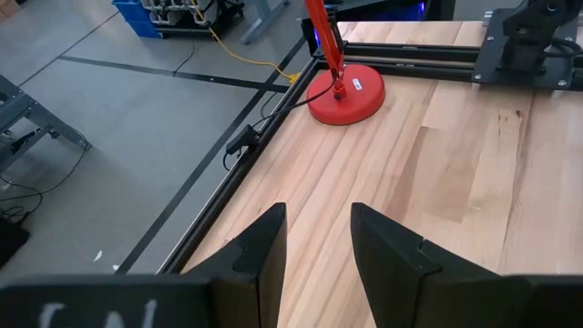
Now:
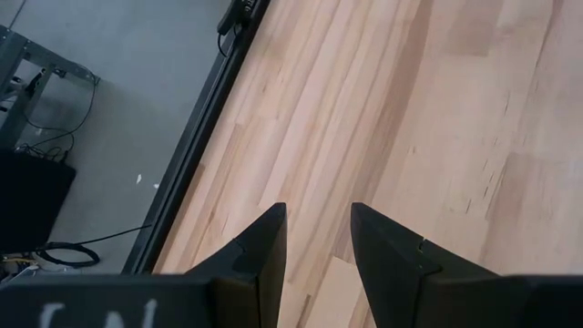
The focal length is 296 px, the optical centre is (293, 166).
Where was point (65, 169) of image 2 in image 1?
[18, 232]
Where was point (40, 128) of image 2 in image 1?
[9, 184]
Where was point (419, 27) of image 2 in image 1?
[404, 184]
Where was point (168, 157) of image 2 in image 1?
[138, 237]
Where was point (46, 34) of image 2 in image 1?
[53, 97]
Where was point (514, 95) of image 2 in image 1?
[487, 265]
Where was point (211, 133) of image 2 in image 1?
[199, 244]
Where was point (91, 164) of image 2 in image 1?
[50, 230]
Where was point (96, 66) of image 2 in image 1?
[91, 134]
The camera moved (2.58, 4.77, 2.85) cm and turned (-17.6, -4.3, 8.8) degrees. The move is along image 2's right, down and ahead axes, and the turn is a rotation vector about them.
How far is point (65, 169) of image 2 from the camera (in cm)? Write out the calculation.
In image 1: (18, 232)
Lens distortion: small
With the camera's turn undone = (18, 232) rotated by (17.6, 4.3, -8.8) degrees = (71, 175)
Shift in x = 71 − 65 = 6 px, too small to triangulate
Depth ≈ 207.8 cm
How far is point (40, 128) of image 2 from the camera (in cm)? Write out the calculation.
In image 1: (9, 184)
Lens distortion: small
With the camera's turn undone = (9, 184) rotated by (17.6, 4.3, -8.8) degrees = (46, 134)
Shift in x = 46 − 40 = 6 px, too small to triangulate
Depth ≈ 248.9 cm
